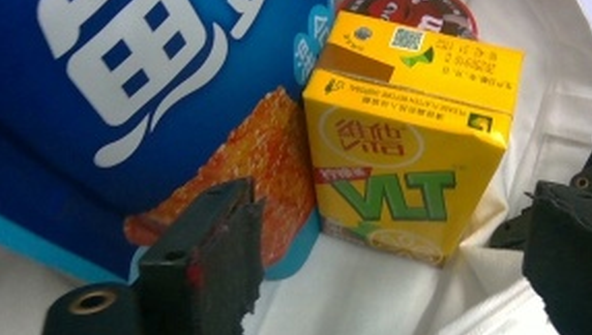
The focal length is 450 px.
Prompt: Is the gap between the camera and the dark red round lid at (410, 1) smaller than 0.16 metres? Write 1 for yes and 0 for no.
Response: 0

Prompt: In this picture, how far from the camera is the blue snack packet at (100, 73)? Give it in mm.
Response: 97 millimetres.

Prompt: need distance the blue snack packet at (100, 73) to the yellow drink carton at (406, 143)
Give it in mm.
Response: 87 millimetres.

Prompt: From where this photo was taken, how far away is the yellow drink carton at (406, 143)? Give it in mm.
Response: 140 millimetres.

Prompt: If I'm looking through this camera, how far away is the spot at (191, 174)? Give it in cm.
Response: 12.9 centimetres.

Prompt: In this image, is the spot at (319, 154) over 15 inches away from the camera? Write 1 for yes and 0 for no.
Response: 0

